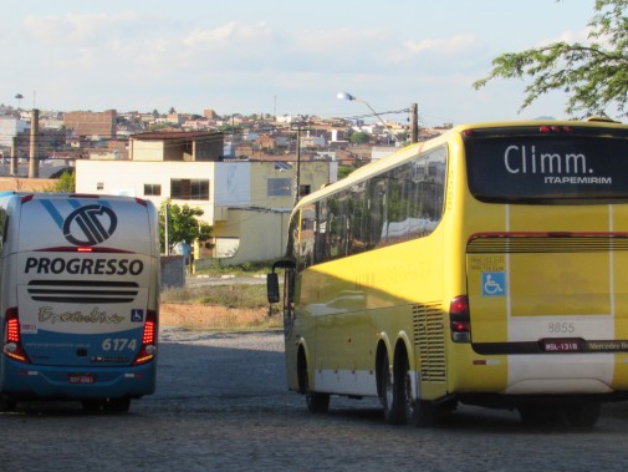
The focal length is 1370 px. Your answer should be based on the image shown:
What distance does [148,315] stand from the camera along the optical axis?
2172 cm

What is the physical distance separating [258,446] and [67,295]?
7315 millimetres

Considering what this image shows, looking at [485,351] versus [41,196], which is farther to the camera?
[41,196]

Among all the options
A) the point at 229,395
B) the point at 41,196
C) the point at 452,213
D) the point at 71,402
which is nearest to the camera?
the point at 452,213

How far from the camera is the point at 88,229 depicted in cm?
2137

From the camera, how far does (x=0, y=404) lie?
2275 cm

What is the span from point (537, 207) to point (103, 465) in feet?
21.4

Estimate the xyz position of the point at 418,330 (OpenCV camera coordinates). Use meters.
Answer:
(1.38, 1.25, 18.09)

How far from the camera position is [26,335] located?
21.1 meters

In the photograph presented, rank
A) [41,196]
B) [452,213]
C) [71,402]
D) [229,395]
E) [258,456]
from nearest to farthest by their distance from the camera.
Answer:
1. [258,456]
2. [452,213]
3. [41,196]
4. [71,402]
5. [229,395]

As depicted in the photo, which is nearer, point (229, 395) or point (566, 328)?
point (566, 328)

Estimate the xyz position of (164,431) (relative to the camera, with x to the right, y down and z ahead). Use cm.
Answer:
(-189, 248, 1738)

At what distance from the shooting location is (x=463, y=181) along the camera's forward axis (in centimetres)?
1657

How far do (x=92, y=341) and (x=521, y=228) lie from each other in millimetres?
7846

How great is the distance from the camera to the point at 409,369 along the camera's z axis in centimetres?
1849

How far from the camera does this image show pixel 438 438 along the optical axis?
1603 centimetres

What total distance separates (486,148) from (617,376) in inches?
127

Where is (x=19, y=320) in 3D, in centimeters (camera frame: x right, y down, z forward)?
(-454, 130, 2107)

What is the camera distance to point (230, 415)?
74.7 feet

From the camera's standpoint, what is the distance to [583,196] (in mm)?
16785

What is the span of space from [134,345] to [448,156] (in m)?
7.11

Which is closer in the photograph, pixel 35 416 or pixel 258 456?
pixel 258 456

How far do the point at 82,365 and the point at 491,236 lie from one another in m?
7.77
